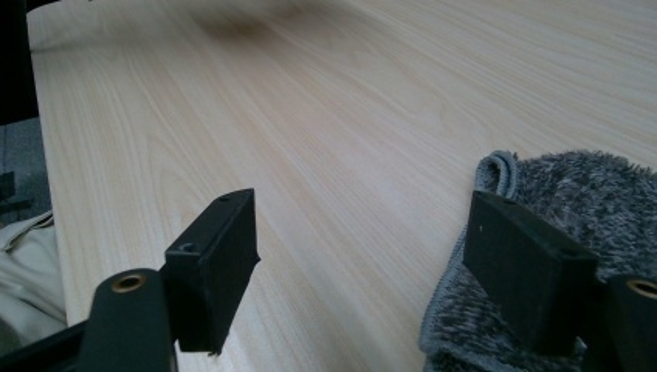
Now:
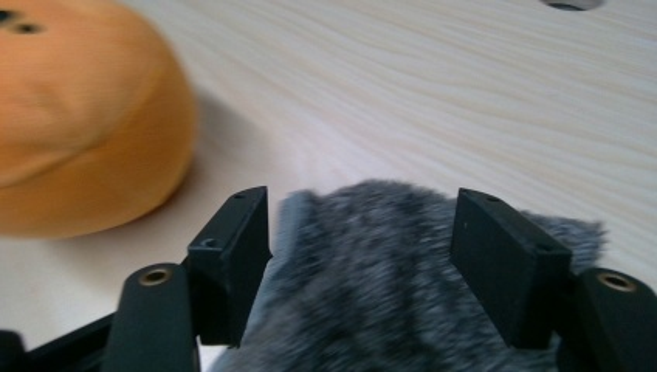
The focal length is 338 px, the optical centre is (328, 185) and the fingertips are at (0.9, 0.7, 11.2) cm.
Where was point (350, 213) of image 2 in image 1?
[565, 176]
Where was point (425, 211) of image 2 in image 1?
[643, 185]
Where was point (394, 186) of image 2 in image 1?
[608, 157]
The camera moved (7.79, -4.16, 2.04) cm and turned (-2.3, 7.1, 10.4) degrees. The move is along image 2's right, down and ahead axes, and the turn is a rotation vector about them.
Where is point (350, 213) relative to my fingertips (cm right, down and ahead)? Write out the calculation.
Match in image 1: (565, 176)
Lens distortion: small
With the camera's turn undone = (565, 176) rotated by (2.3, -7.1, -10.4) degrees = (502, 127)
Parallax in x = 502 − 350 = 152 px
Pixels from centre = 502 − 328 = 174 px
Depth = (focal length × move right − pixels from centre × move ahead) / parallax = (338 × 7.79 − 174 × 2.04) / 152 = (2633.02 − 354.96) / 152 = 2278.06 / 152 = 15.0 cm
Right of the camera = (x − centre x) × depth / focal length = (350 − 328) × 15.0 / 338 = 1.0 cm
Down from the camera = (y − centre y) × depth / focal length = (213 − 185) × 15.0 / 338 = 1.2 cm
From the fingertips = (right, down, depth) − fingertips = (1.0, 1.2, 15.0) − (0.9, 0.7, 11.2) = (0.1, 0.5, 3.8) cm
Between the fingers? no
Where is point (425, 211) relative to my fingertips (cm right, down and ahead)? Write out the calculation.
Match in image 1: (643, 185)
Lens distortion: small
With the camera's turn undone = (643, 185) rotated by (2.3, -7.1, -10.4) degrees = (568, 124)
Parallax in x = 568 − 425 = 143 px
Pixels from centre = 568 − 328 = 240 px
Depth = (focal length × move right − pixels from centre × move ahead) / parallax = (338 × 7.79 − 240 × 2.04) / 143 = (2633.02 − 489.6) / 143 = 2143.42 / 143 = 15.0 cm
Right of the camera = (x − centre x) × depth / focal length = (425 − 328) × 15.0 / 338 = 4.3 cm
Down from the camera = (y − centre y) × depth / focal length = (211 − 185) × 15.0 / 338 = 1.2 cm
From the fingertips = (right, down, depth) − fingertips = (4.3, 1.2, 15.0) − (0.9, 0.7, 11.2) = (3.4, 0.5, 3.8) cm
Between the fingers? no
